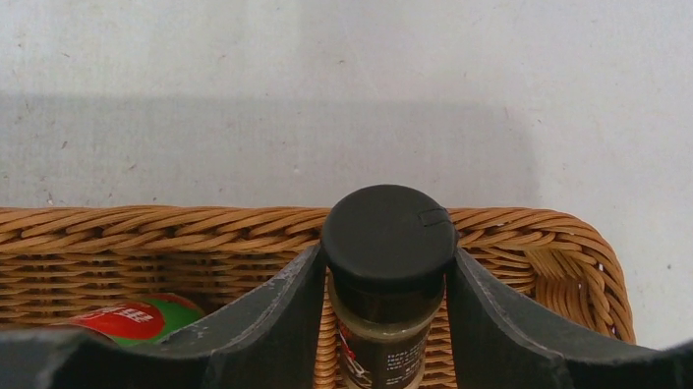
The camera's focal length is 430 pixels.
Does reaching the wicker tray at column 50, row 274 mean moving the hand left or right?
left
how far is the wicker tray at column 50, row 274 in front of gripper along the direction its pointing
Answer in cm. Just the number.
2.1
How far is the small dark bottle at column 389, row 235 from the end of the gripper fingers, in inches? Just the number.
0.9
